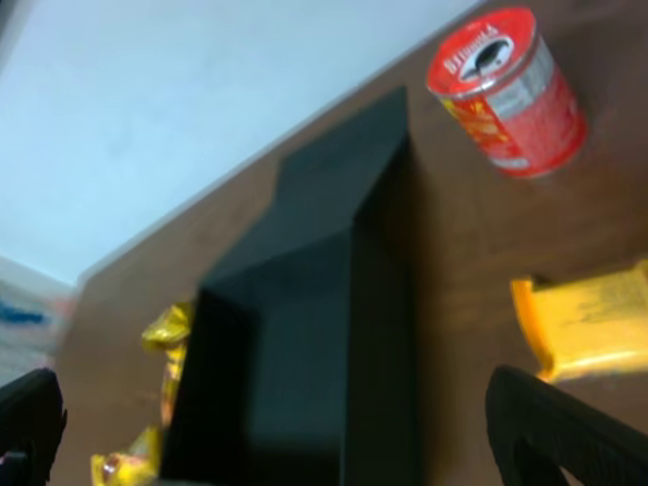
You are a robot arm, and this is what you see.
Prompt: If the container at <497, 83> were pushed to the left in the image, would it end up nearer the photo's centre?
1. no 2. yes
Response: 2. yes

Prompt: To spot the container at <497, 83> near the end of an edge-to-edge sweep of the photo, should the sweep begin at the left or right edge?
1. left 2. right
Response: 1. left

